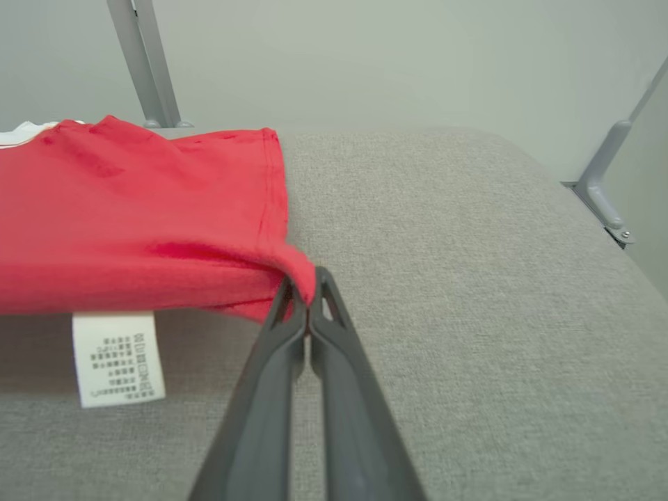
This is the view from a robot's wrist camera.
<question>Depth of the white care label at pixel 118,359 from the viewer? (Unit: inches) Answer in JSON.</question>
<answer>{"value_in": 3.8}</answer>
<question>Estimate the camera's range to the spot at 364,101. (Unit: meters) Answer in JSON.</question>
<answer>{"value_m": 0.694}</answer>
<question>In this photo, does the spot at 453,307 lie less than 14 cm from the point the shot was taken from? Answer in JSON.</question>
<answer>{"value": false}</answer>
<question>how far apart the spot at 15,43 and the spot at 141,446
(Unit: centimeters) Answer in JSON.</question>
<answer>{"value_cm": 78.2}</answer>
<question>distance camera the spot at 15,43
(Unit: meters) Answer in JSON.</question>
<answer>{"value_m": 0.543}</answer>
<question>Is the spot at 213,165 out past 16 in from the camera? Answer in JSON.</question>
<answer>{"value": false}</answer>
